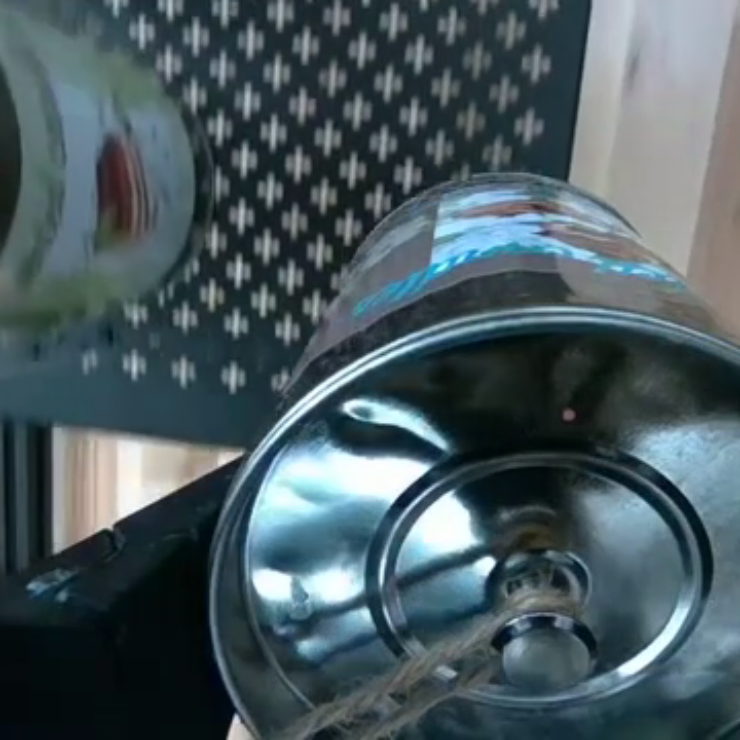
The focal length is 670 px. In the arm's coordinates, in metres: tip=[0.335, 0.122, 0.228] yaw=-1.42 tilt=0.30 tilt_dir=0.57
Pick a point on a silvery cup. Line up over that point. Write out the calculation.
Silvery cup: at (549, 463)
Spot straight below the gripper: (522, 494)
Error right in the image ≈ 0.004 m
Error up in the image ≈ 0.013 m
Image right, in the arm's axes = (cos(yaw), sin(yaw)) = (cos(-1.42), sin(-1.42)) = (0.150, -0.989)
Image up, in the arm's axes = (-sin(yaw), cos(yaw)) = (0.989, 0.150)
Move = error right * image right + error up * image up = 0.004 * (0.150, -0.989) + 0.013 * (0.989, 0.150) = (0.013, -0.002) m
New position = tip + move = (0.335, 0.122) + (0.013, -0.002) = (0.348, 0.120) m
Distance to move = sqrt(0.013^2 + (-0.002)^2) = 0.013 m
Already lined up (within 0.02 m)? 0.013 < 0.02, so yes
